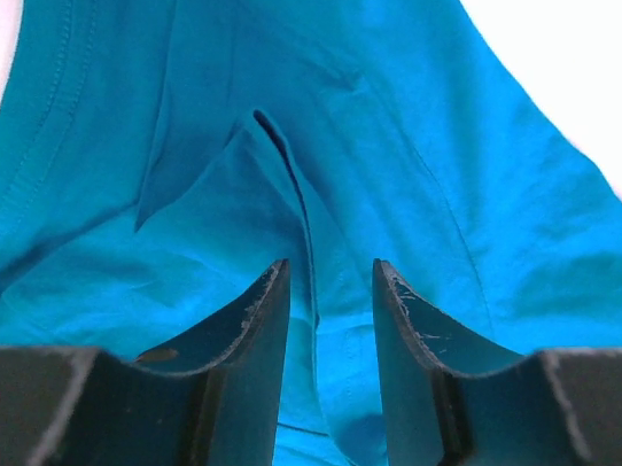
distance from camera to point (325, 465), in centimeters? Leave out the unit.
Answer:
19.9
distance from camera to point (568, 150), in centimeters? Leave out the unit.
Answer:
16.6
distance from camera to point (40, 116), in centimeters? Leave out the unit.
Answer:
15.3
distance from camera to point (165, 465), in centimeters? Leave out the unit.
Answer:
5.3
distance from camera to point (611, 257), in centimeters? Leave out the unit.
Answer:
17.8
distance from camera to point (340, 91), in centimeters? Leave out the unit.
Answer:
15.4
